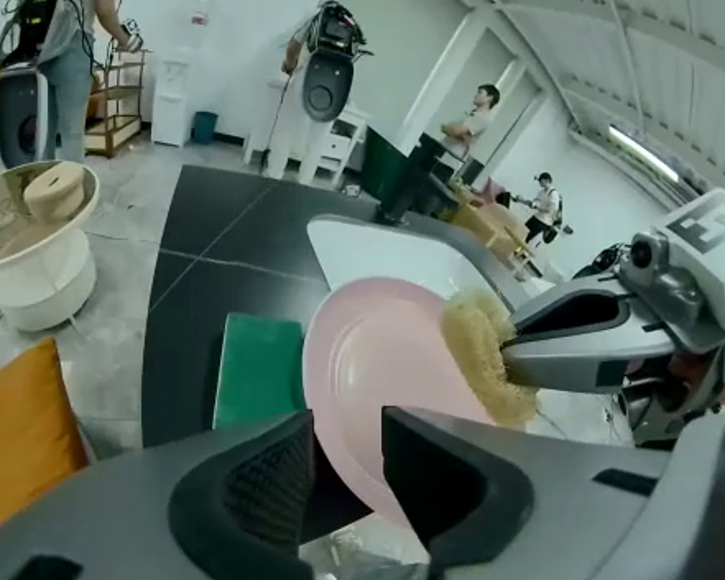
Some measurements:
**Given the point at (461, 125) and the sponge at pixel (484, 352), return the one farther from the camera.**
That's the point at (461, 125).

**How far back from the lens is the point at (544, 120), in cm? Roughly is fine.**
Roughly 328 centimetres.

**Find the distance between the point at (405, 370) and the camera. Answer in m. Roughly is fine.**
That's 0.23 metres.

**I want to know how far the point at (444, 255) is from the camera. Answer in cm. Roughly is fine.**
Roughly 53 centimetres from the viewpoint.

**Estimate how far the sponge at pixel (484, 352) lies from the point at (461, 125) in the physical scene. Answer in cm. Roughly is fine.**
Around 235 centimetres.

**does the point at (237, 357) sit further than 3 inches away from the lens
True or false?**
True

